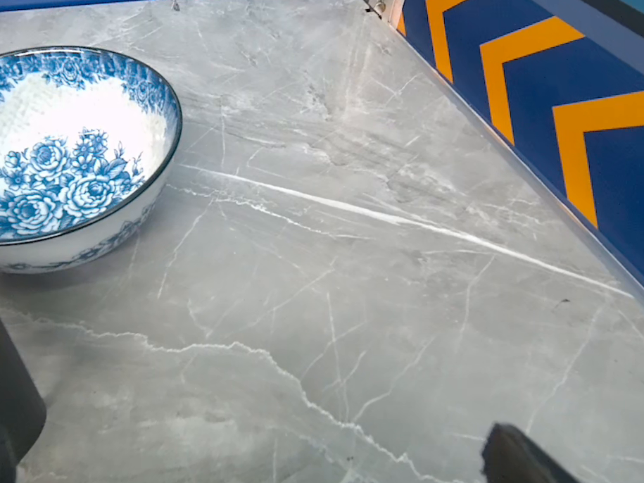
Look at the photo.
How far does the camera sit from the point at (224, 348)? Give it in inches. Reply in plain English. Relative to the camera, the point at (224, 348) sits at a depth of 7.8 inches.
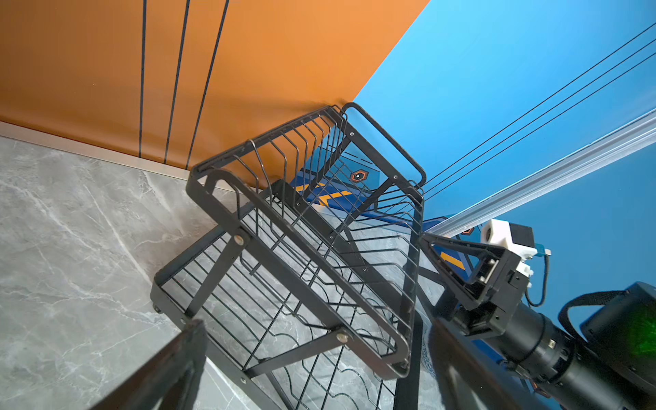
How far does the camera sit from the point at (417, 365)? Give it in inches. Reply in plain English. Relative to the camera, the point at (417, 365) sits at a depth of 17.8 inches.
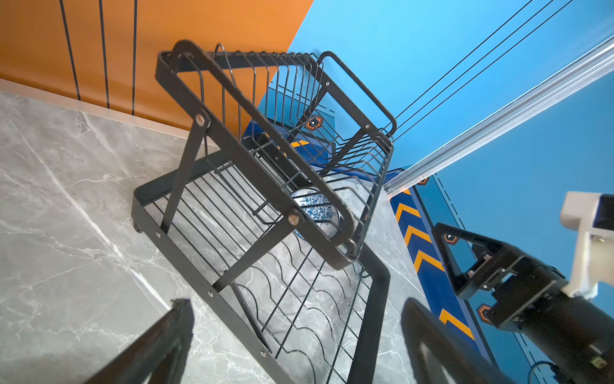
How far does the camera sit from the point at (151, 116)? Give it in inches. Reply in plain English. Relative to the camera, the point at (151, 116) sits at a depth of 16.3 inches.
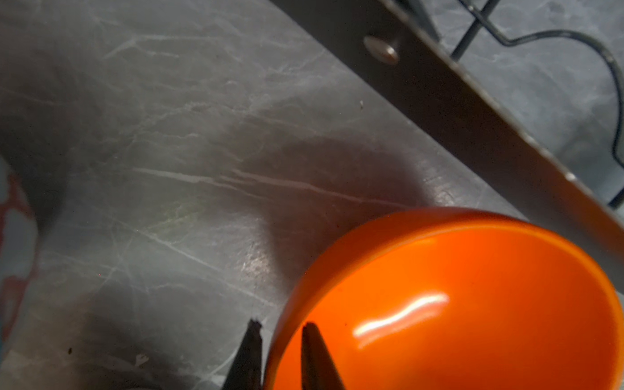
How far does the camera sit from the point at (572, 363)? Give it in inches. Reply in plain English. Relative to the camera, the point at (572, 363) sits at a depth of 4.7 inches.
